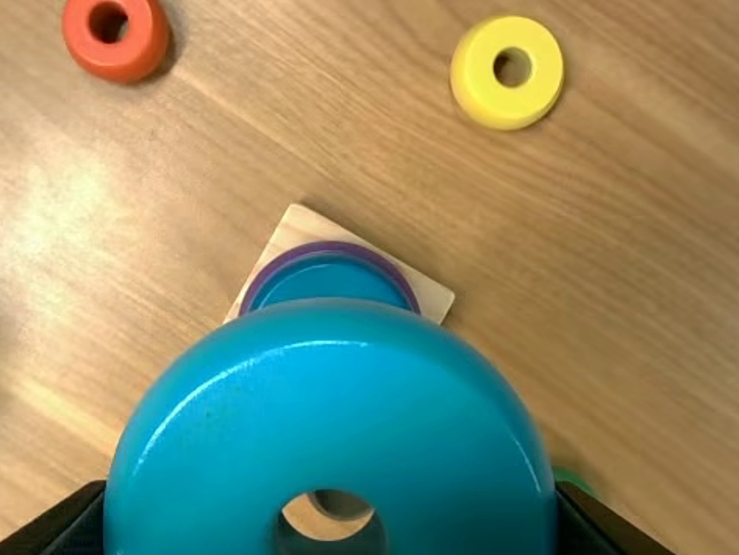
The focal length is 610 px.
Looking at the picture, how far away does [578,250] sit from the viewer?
29.4cm

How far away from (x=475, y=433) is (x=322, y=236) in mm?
191

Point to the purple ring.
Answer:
(255, 290)

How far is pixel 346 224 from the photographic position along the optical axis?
0.282 meters

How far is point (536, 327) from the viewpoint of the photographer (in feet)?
0.971

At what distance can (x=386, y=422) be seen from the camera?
7.6cm

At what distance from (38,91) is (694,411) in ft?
1.138

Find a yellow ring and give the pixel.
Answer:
(508, 72)

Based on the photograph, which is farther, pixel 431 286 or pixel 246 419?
pixel 431 286

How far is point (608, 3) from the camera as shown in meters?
0.285

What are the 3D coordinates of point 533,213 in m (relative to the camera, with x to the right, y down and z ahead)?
(0.076, -0.030, 0.290)

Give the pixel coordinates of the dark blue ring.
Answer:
(333, 280)

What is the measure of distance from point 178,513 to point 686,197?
29.0cm

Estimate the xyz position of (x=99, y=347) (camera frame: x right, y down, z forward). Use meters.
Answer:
(-0.127, 0.033, 0.276)

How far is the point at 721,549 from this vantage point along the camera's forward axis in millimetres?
316

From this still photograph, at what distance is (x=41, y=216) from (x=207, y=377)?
237 millimetres

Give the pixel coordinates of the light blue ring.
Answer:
(327, 369)

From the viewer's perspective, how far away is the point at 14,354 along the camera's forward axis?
0.272m

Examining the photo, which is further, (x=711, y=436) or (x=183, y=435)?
(x=711, y=436)

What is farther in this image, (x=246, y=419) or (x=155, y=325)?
(x=155, y=325)

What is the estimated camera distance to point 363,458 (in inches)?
3.02
